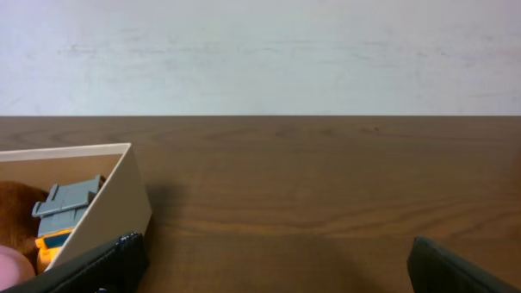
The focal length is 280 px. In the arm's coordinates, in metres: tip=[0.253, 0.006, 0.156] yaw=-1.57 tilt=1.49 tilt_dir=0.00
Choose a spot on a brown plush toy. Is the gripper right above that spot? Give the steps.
Brown plush toy: at (20, 195)
Going straight down, the gripper lands: below the picture
Gap right in the picture ≈ -0.252 m
Gap up in the picture ≈ 0.149 m
Picture right, in the arm's axes = (cos(yaw), sin(yaw)) = (cos(-1.57), sin(-1.57)) = (0.001, -1.000)
Picture up, in the arm's axes = (-sin(yaw), cos(yaw)) = (1.000, 0.001)
Move = gap right · picture right + gap up · picture up = -0.252 · (0.001, -1.000) + 0.149 · (1.000, 0.001) = (0.149, 0.252) m
New position = tip + move = (0.253, 0.006) + (0.149, 0.252) = (0.402, 0.258) m
Distance to move = √(0.149² + 0.252²) = 0.293 m
Lined up (within 0.02 m)? 0.293 ≥ 0.02, so no
